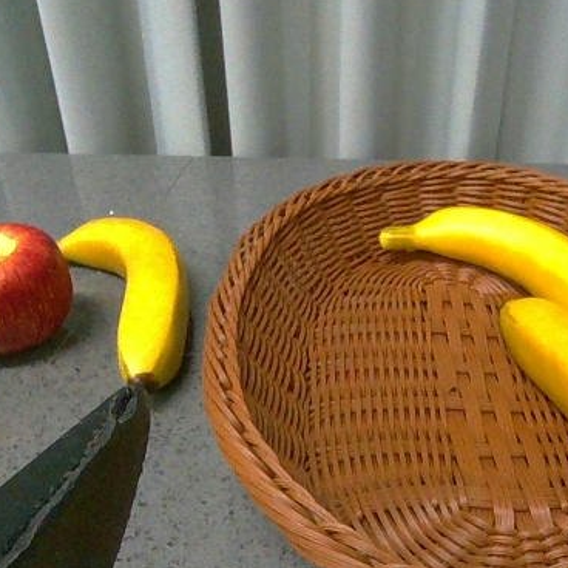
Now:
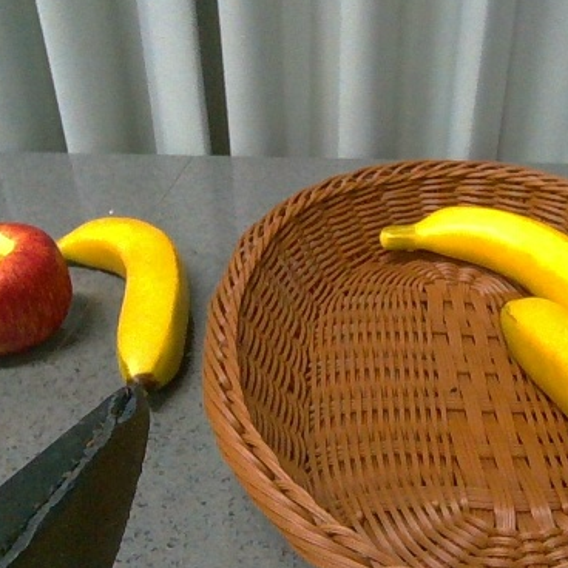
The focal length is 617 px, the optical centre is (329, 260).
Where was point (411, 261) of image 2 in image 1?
[410, 261]
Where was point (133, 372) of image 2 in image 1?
[133, 372]
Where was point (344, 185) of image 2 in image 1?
[344, 186]
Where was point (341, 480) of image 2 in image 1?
[341, 479]
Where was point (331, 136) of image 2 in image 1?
[331, 137]
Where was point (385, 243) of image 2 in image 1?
[384, 243]
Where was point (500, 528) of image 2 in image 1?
[499, 527]
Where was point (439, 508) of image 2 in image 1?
[438, 507]
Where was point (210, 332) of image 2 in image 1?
[210, 332]
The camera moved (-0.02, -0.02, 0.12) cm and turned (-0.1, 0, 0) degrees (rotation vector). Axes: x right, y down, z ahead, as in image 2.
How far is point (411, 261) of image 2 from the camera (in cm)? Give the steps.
Same point in image 1: (410, 261)
Lens distortion: small
Corrected for the turn = (410, 261) rotated by (0.1, 0, 0) degrees = (410, 260)
Disparity in x = 410 - 411 = -1 px, too small to triangulate
Depth ~ 41.8 cm
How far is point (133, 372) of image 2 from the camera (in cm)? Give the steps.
Same point in image 1: (133, 372)
Lens distortion: small
Corrected for the turn = (133, 372) rotated by (0.1, 0, 0) degrees = (133, 371)
Disparity in y = 371 - 372 = -1 px, too small to triangulate
Depth ~ 30.2 cm
